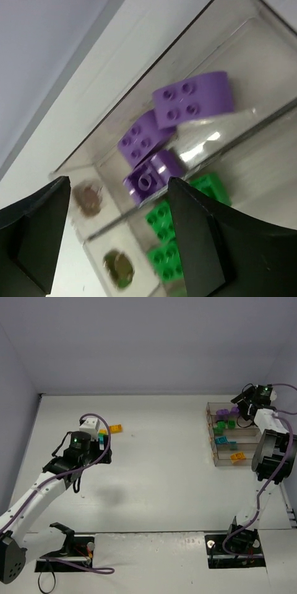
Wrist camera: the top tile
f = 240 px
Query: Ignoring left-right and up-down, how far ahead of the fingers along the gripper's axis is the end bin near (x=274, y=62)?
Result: 8.3 centimeters
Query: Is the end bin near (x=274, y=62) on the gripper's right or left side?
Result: right
